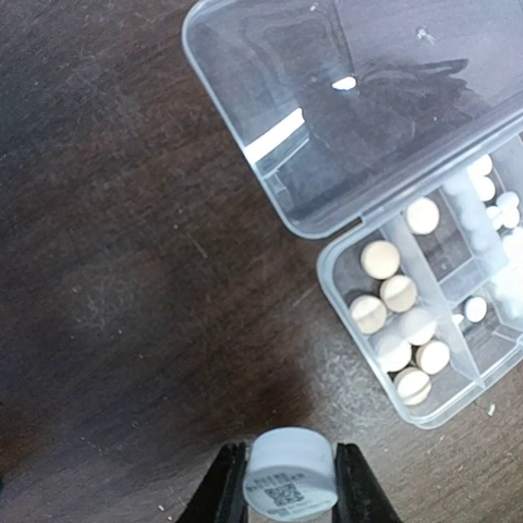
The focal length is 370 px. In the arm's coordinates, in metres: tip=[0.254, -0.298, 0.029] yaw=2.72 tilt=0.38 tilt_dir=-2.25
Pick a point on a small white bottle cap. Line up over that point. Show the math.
Small white bottle cap: pixel (289, 485)
Spot straight below the gripper: (288, 462)
Gap right in the image ≈ -0.001 m
Gap up in the image ≈ 0.003 m
Image right, in the arm's axes = (cos(yaw), sin(yaw)) = (cos(2.72), sin(2.72)) = (-0.912, 0.409)
Image up, in the arm's axes = (-sin(yaw), cos(yaw)) = (-0.409, -0.912)
Move = gap right × image right + gap up × image up = -0.001 × (-0.912, 0.409) + 0.003 × (-0.409, -0.912) = (0.000, -0.003) m
New position = tip + move = (0.254, -0.298) + (0.000, -0.003) = (0.254, -0.301) m
Distance to move = √(0.000² + (-0.003)²) = 0.003 m
Lined up before moving (within 0.02 m)? 0.003 < 0.02, so yes
